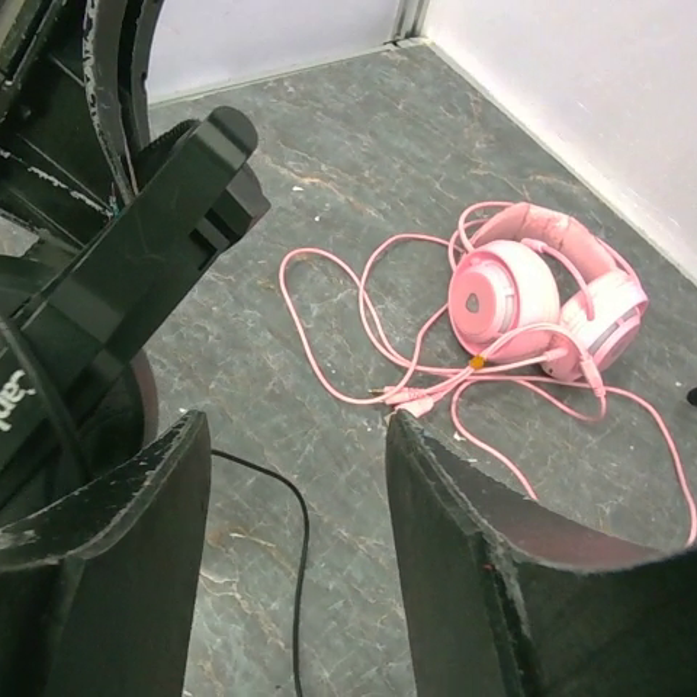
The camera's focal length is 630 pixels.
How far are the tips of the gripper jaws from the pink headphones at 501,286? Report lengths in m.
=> My estimate: 0.395 m.
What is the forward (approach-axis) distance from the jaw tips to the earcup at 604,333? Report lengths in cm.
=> Estimated 24.0 cm.
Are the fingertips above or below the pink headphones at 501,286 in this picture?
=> In the picture, the fingertips are below the pink headphones at 501,286.
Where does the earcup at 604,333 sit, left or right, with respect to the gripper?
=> Right for the earcup at 604,333.
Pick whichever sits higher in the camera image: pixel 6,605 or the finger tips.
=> The finger tips are higher in the camera image.
